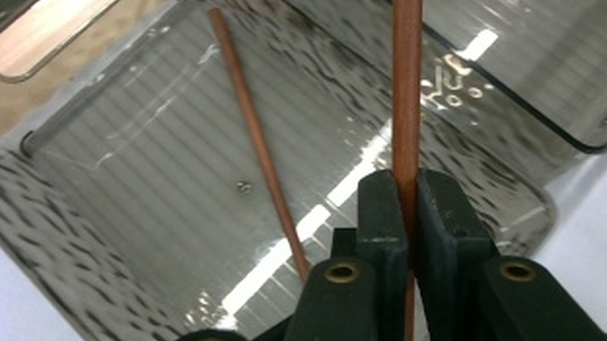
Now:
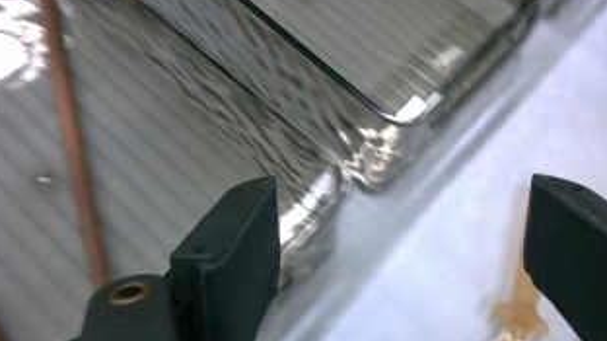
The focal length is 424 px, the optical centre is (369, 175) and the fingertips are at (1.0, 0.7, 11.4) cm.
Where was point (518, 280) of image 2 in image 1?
out of view
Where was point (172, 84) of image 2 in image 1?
[342, 98]
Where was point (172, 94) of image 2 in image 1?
[338, 105]
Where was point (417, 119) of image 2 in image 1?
[605, 143]
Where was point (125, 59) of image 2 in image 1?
[291, 73]
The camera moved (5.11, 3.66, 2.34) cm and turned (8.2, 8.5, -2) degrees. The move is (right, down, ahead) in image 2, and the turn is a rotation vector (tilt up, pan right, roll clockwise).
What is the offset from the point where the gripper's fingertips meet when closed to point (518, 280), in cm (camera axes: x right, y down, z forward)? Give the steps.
Match in image 1: out of view, so can't triangulate
Estimated depth ~ 21.4 cm
Right of the camera = (x - centre x) * depth / focal length = (518 - 369) * 21.4 / 424 = 7.5 cm
Down from the camera = (y - centre y) * depth / focal length = (280 - 175) * 21.4 / 424 = 5.3 cm
Offset = (right, down, depth) - fingertips = (7.5, 5.3, 21.4) - (1.0, 0.7, 11.4) = (6.5, 4.6, 10.0) cm
Is that point where the fingertips would close? no
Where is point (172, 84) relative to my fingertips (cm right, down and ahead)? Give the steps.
Match in image 1: (342, 98)
Lens distortion: small
Without the rotation = (342, 98) rotated by (-8.2, -8.5, 2) degrees = (280, 157)
Disparity in x = 280 - 172 = 108 px
Pixels from centre = 280 - 369 = -89 px
Depth = (focal length * move right - pixels from centre * move ahead) / disparity = (424 * 5.11 - (-89) * 2.34) / 108 = (2166.64 - (-208.26)) / 108 = 2374.9 / 108 = 22.0 cm
Right of the camera = (x - centre x) * depth / focal length = (172 - 369) * 22.0 / 424 = -10.2 cm
Down from the camera = (y - centre y) * depth / focal length = (84 - 175) * 22.0 / 424 = -4.7 cm
Offset = (right, down, depth) - fingertips = (-10.2, -4.7, 22.0) - (1.0, 0.7, 11.4) = (-11.2, -5.4, 10.6) cm
Is that point where the fingertips would close? no
